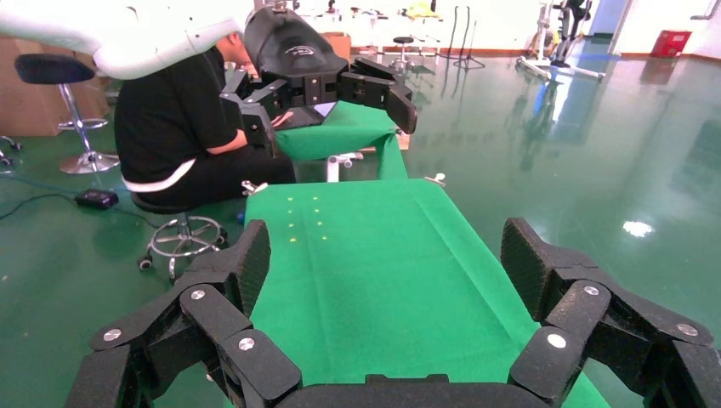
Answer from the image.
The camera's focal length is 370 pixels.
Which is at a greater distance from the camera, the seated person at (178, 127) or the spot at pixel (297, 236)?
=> the seated person at (178, 127)
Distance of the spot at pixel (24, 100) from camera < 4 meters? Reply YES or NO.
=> YES
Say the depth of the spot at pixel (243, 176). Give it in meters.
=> 1.400 meters
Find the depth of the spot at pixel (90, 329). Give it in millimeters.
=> 1393 millimeters
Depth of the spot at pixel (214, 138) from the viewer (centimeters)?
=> 129.4 centimeters
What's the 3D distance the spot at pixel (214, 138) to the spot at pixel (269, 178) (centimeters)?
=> 26.3 centimeters
